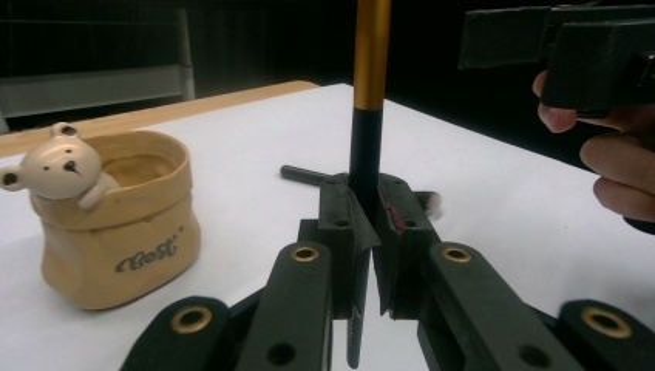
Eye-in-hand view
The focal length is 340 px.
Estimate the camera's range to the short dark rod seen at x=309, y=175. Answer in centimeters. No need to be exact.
The depth is 32 centimeters.
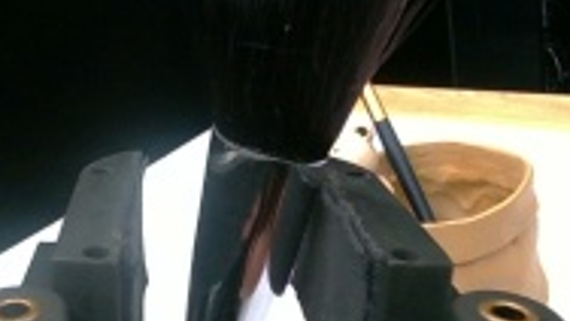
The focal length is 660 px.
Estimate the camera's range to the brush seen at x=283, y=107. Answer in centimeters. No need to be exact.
The depth is 8 centimeters.
